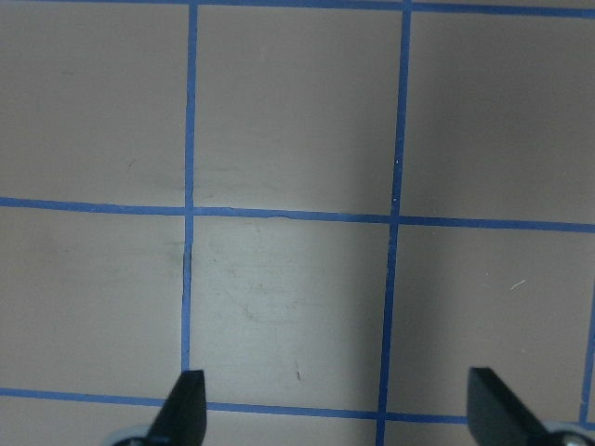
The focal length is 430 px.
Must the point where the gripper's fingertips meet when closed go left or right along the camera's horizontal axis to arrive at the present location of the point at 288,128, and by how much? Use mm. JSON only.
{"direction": "left", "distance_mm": 27}

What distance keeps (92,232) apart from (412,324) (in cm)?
39.4

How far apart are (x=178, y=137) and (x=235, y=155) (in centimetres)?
7.0

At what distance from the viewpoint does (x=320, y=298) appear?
1.670ft

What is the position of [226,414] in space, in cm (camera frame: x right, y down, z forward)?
(-9.2, 23.5, 52.4)

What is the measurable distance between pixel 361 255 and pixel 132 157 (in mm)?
290

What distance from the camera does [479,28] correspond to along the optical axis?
47.7 cm

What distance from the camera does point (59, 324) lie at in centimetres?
52.1

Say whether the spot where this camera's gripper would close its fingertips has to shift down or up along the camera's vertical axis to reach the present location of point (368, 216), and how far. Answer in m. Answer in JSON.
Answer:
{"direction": "up", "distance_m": 0.066}

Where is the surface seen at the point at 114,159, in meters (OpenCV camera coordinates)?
(-0.218, -0.074, 0.502)

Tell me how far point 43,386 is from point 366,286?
41.6 centimetres

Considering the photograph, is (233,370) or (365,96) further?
(233,370)

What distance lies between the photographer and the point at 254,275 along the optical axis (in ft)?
1.670

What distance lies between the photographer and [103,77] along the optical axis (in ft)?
1.621

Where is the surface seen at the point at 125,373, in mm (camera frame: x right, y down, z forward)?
(-215, 184, 524)

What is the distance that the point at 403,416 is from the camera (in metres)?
0.518

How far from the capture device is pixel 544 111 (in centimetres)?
48.3

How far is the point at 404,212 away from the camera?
0.498 meters

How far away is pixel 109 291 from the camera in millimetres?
516

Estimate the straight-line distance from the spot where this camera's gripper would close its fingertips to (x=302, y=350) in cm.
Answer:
36.7

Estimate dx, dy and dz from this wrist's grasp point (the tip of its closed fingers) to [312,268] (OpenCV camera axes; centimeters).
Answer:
(0.1, -0.3, 34.6)

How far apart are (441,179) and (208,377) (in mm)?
362

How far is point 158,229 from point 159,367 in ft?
0.555
